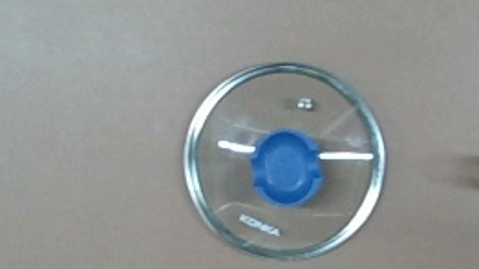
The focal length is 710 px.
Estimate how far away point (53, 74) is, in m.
0.60
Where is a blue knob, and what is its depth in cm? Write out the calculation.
Location: (286, 160)
Opposite edges: (282, 130), (291, 206)
Apparent size = sqrt((291 - 282)^2 + (206 - 130)^2) = 77 px
Actual size ≈ 6.1 cm
Distance = focal length * actual size / apparent size = 710 * 6.1 / 77 = 56.2 cm
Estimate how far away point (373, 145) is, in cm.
62.3
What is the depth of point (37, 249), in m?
0.62
